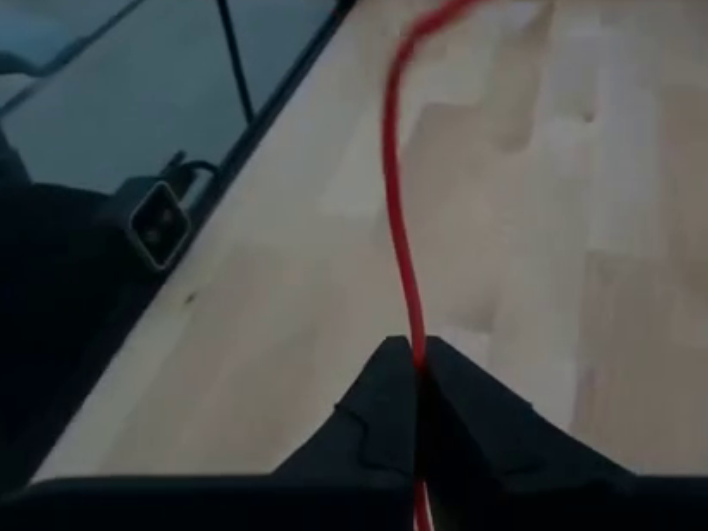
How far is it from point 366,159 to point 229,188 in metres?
0.101

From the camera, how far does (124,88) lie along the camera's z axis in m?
2.188

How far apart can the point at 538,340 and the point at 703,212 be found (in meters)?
0.137

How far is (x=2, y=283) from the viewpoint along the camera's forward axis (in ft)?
1.860

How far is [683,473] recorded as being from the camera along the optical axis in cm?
22.9

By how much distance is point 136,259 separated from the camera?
0.332 metres

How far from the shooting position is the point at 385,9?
22.76 inches

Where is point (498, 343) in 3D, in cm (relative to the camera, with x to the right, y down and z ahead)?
(7.4, 4.0, 28.5)

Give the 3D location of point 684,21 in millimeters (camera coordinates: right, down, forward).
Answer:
(282, -208, 469)

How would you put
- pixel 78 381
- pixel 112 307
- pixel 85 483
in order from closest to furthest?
pixel 85 483
pixel 78 381
pixel 112 307

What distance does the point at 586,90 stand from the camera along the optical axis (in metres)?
0.425

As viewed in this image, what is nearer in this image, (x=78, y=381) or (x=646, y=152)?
(x=78, y=381)

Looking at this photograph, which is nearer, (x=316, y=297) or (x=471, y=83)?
(x=316, y=297)

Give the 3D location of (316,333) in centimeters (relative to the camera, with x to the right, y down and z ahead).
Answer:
(-2.1, 3.7, 30.9)

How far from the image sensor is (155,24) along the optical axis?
100.82 inches

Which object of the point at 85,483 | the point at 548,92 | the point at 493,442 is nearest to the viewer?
the point at 85,483

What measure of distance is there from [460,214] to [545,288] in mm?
76

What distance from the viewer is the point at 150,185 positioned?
337mm

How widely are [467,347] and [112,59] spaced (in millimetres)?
2539

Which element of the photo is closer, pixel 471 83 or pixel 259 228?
pixel 259 228

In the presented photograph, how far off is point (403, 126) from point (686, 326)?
243mm

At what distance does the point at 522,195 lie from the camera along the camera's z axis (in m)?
0.357

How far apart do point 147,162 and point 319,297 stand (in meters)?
1.651
